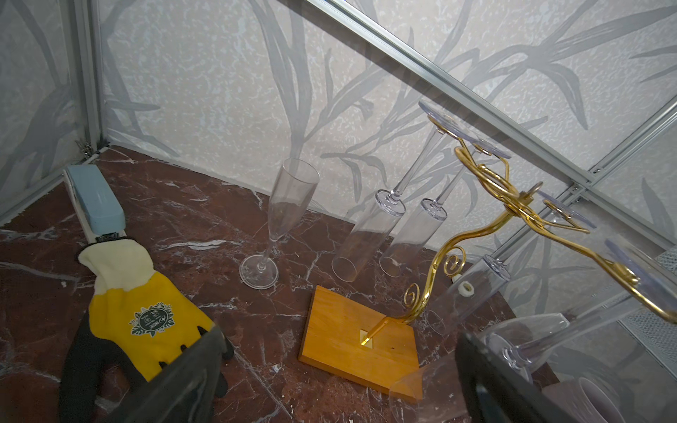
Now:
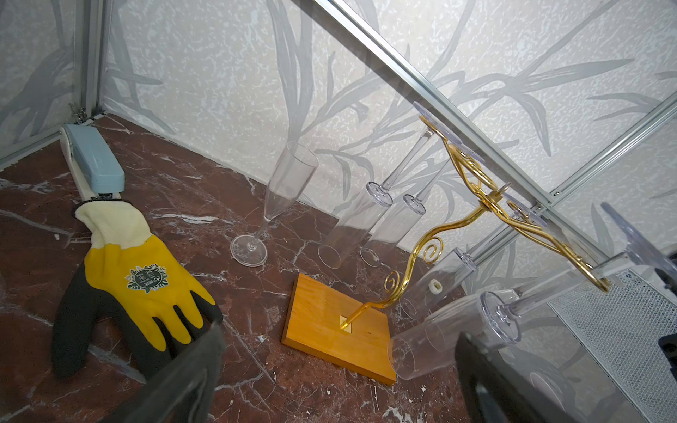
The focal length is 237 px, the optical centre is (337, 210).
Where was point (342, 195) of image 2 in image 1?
[354, 197]
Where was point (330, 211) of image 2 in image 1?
[343, 215]
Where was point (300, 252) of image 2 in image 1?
[313, 266]
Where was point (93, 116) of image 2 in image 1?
[99, 150]
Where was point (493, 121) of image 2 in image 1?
[515, 100]
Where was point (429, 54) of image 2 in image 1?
[435, 36]
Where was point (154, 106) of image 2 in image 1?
[155, 131]
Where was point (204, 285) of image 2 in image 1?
[213, 317]
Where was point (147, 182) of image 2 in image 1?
[152, 212]
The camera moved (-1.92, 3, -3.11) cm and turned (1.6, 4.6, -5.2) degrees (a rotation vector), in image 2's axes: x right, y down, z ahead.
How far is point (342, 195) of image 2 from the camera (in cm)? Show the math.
Same point in image 1: (354, 197)
Lens distortion: small
Without the rotation = (354, 197) rotated by (-1.6, -4.6, 5.2) degrees = (336, 204)
Disparity in y = 204 - 195 = 9 px, too small to triangulate
Depth by eye ≈ 71.0 cm
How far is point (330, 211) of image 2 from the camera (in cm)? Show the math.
Same point in image 1: (343, 215)
Lens distortion: small
Without the rotation = (343, 215) rotated by (-1.6, -4.6, 5.2) degrees = (323, 221)
Disparity in y = 221 - 211 = 10 px
Pixels from centre = 221 - 210 = 11 px
Depth = (focal length × move down - pixels from centre × move ahead) / disparity = (237 × 3 - 11 × (-3.11)) / 10 = (711 - (-34.21)) / 10 = 745.21 / 10 = 74.5 cm
